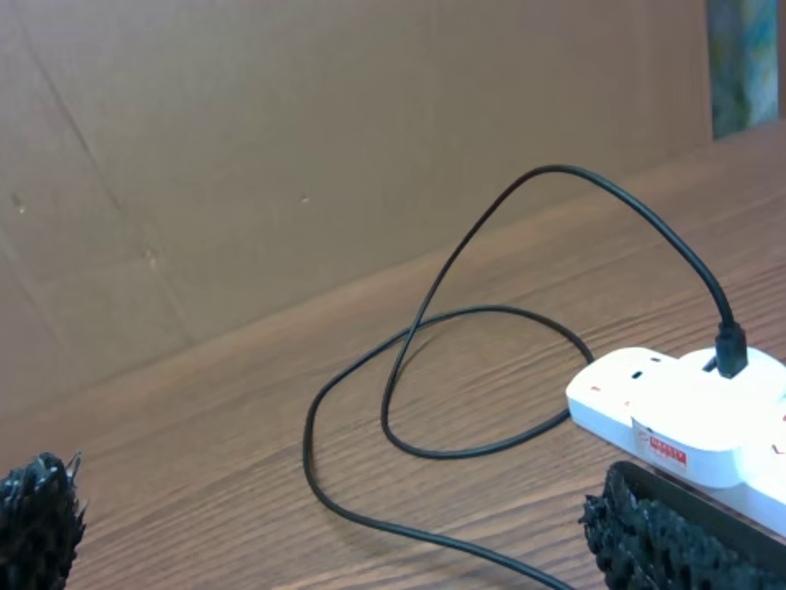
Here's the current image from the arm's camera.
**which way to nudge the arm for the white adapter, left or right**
Right

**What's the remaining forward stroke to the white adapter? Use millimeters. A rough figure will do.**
113 millimetres

